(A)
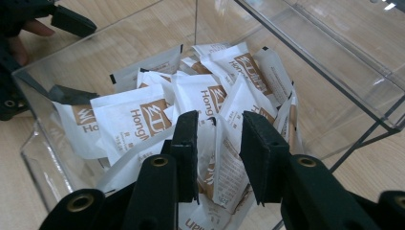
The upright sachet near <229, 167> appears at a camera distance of 13.2 cm.
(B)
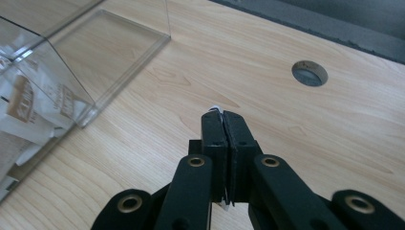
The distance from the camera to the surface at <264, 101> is 26.5 cm.
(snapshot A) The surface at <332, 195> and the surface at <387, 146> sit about 22.4 cm from each other.
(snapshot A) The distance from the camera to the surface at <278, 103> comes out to 17.2 cm.
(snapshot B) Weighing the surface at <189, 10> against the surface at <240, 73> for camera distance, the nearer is the surface at <240, 73>.
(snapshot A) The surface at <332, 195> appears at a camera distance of 5.5 cm.
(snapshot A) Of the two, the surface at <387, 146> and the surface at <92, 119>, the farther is the surface at <387, 146>.
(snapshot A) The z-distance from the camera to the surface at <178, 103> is 14.7 cm.
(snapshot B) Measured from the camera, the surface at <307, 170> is 21.9 cm away.
